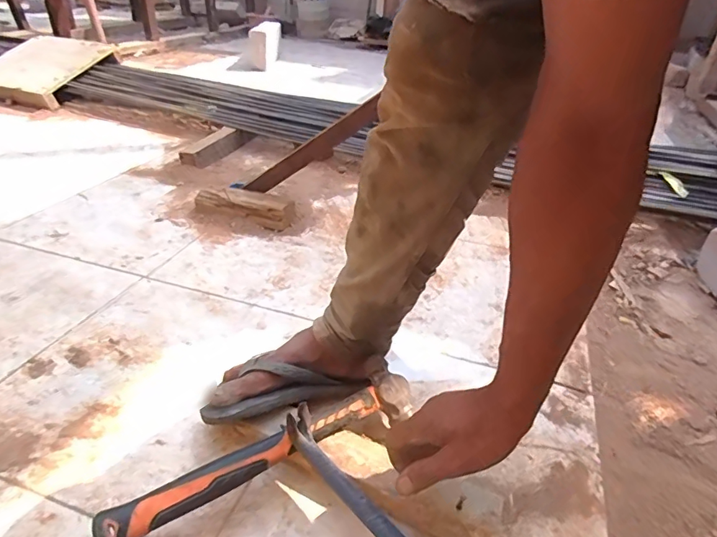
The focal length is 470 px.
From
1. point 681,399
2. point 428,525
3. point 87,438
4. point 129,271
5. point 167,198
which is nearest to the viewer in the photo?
point 428,525

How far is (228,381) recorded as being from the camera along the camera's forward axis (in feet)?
1.97

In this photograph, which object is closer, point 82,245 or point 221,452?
point 221,452

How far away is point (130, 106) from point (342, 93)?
1.15 m

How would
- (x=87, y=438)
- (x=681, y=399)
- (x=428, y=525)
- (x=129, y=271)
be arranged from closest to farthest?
(x=428, y=525) → (x=87, y=438) → (x=681, y=399) → (x=129, y=271)

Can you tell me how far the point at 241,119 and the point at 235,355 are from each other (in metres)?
1.12

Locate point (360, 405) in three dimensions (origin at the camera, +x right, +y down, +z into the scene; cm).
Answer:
(0.3, 16.9, 58.6)

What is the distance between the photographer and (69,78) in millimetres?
1728

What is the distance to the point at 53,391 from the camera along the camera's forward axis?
643 millimetres

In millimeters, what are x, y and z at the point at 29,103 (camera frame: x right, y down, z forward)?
(-1142, -574, 1653)

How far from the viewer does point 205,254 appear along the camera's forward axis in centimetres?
97.3

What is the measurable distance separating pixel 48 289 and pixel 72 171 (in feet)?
2.07

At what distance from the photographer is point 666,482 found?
0.59 m

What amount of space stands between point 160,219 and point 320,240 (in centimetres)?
37.1

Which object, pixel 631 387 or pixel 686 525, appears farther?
pixel 631 387

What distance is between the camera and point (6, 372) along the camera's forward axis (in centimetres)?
66.4

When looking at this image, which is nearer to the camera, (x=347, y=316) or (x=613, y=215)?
(x=613, y=215)

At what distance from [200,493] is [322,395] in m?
0.20

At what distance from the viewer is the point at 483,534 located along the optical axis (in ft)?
1.58

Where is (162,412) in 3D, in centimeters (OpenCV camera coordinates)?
(-25.9, 19.1, 62.9)

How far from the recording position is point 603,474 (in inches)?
23.26

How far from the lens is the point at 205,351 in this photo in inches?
28.54

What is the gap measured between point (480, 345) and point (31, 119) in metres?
1.59
